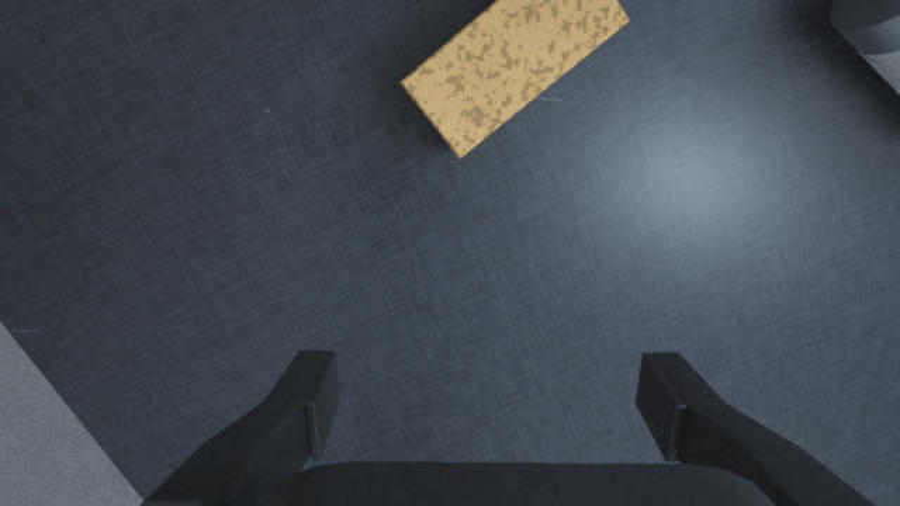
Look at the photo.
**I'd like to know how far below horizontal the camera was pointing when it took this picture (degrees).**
About 71 degrees.

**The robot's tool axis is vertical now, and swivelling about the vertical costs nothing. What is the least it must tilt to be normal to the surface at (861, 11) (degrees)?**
About 90 degrees.

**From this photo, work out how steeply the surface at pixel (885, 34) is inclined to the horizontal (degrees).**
About 73 degrees.

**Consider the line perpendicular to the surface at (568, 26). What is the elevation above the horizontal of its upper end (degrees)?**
About 90 degrees.

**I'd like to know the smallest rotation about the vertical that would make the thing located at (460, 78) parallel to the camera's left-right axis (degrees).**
About 38 degrees.

